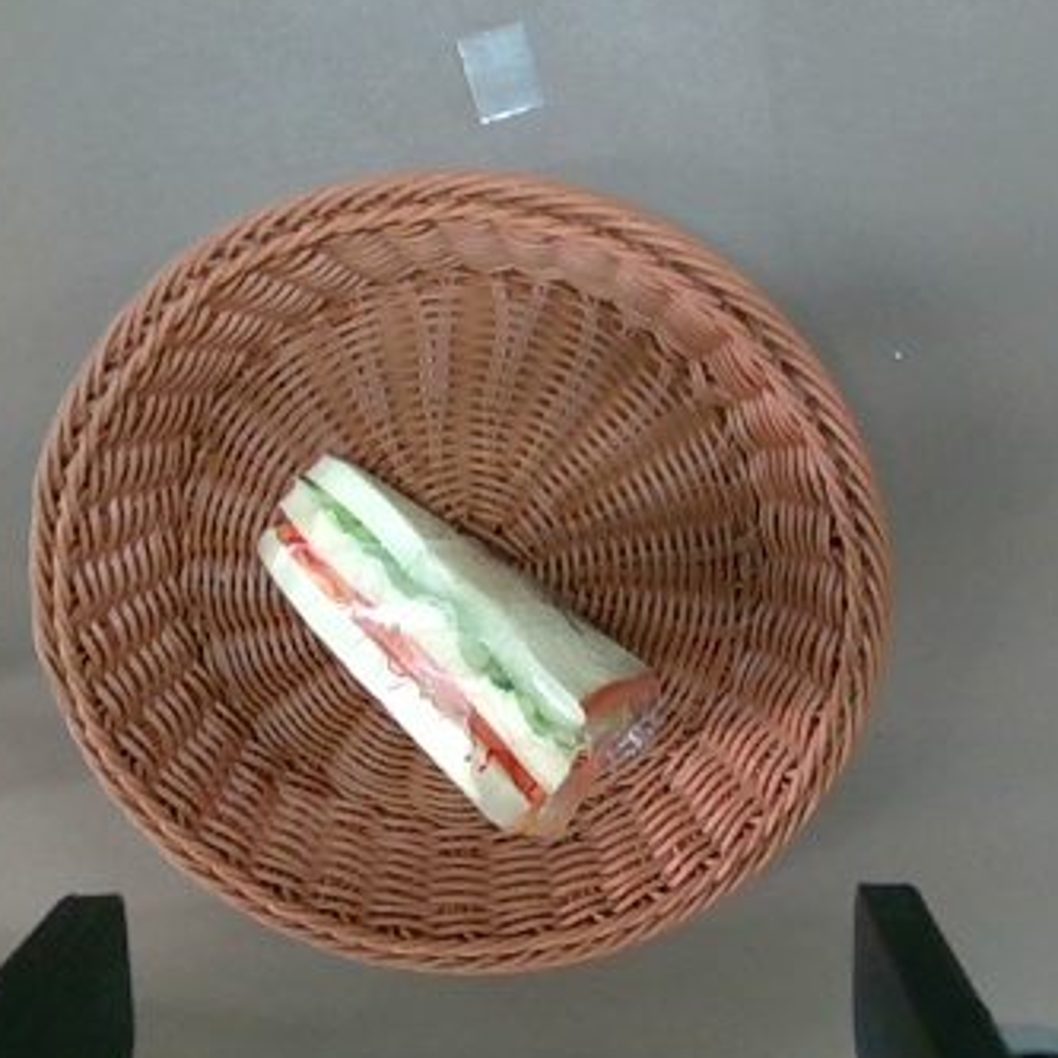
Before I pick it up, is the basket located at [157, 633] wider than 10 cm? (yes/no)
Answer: Yes.
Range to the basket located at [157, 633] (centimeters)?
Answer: 46.9 cm.
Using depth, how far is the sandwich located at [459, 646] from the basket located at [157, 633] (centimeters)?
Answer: 14.8 cm.
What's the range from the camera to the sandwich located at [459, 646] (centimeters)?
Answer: 38.7 cm.
